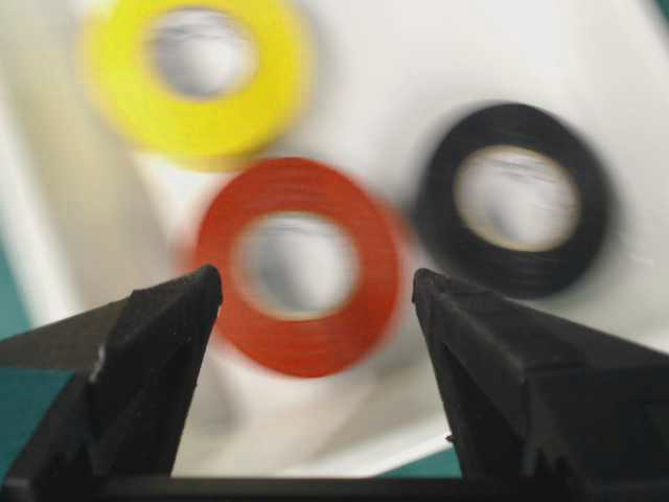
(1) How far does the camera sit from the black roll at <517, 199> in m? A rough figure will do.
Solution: 0.25 m.
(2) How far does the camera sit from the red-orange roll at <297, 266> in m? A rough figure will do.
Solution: 0.24 m.
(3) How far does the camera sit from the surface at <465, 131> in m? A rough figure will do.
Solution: 0.24 m.
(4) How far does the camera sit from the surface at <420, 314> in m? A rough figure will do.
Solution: 0.15 m.
